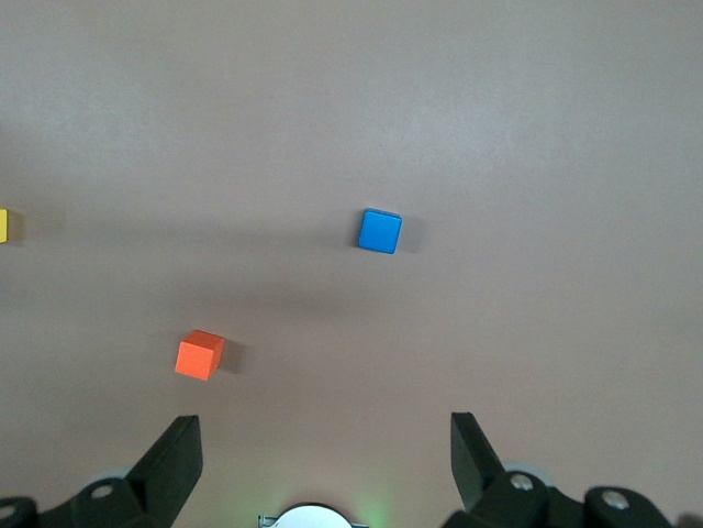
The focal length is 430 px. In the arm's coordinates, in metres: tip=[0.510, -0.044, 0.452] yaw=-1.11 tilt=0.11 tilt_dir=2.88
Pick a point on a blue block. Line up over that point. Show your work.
Blue block: pixel (379, 235)
Where the gripper would land: (365, 249)
Offset right in the picture ≈ 0.019 m
Offset up in the picture ≈ 0.018 m
Picture right, in the arm's axes = (cos(yaw), sin(yaw)) = (cos(-1.11), sin(-1.11)) = (0.445, -0.896)
Picture up, in the arm's axes = (-sin(yaw), cos(yaw)) = (0.896, 0.445)
Move = offset right × picture right + offset up × picture up = 0.019 × (0.445, -0.896) + 0.018 × (0.896, 0.445) = (0.025, -0.009) m
Target = tip + move = (0.510, -0.044) + (0.025, -0.009) = (0.535, -0.053) m
Distance to move = √(0.025² + (-0.009)²) = 0.027 m
Lined up already (within 0.02 m)? 0.027 ≥ 0.02, so no
